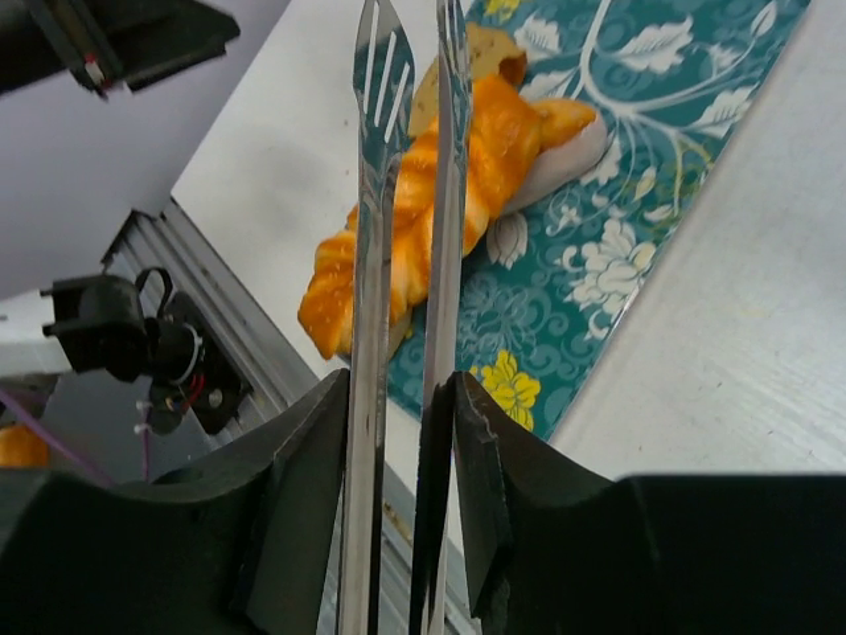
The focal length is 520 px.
the croissant at (516, 131) lateral position vs fingertips	right 6.3 centimeters
fingertip plane to the croissant at (516, 131)	21.8 centimeters
